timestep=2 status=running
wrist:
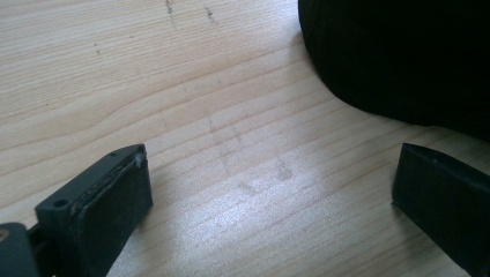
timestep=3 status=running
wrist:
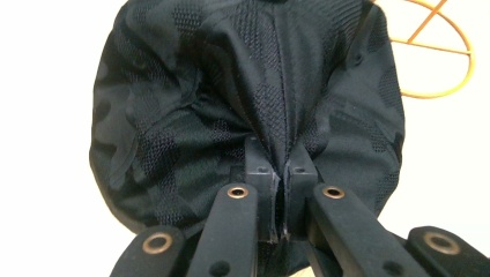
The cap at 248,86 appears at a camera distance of 9.3 centimetres.
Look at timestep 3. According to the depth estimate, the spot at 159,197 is 11.0 centimetres from the camera.
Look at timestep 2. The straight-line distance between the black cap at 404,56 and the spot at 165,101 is 10.0 centimetres.
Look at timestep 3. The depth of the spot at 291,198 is 8.3 centimetres.
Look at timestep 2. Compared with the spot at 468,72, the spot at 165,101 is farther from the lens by 3.5 centimetres.
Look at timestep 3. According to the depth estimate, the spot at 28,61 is 26.5 centimetres from the camera.
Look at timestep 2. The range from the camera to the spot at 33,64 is 12.9 centimetres.
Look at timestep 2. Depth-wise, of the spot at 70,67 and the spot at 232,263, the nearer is the spot at 232,263.
